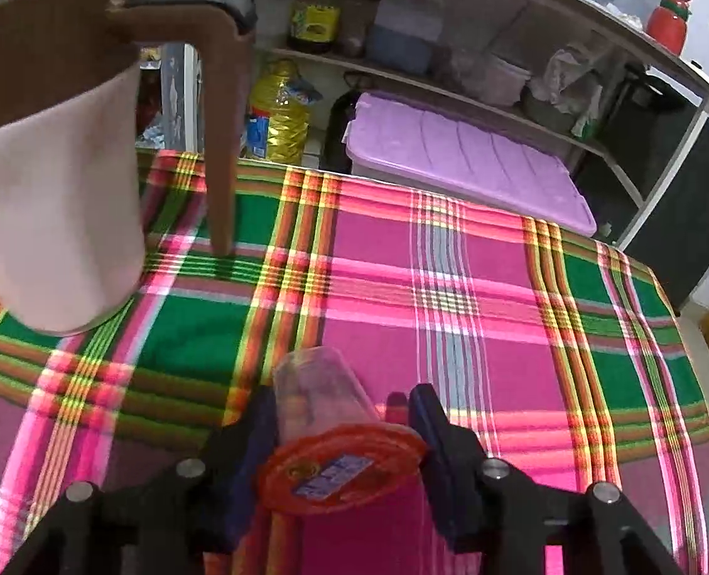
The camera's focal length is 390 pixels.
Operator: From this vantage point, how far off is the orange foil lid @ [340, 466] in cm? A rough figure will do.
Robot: 9 centimetres.
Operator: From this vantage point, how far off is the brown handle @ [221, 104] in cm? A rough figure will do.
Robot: 10 centimetres.
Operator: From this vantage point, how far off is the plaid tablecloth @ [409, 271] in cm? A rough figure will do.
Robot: 18 centimetres.
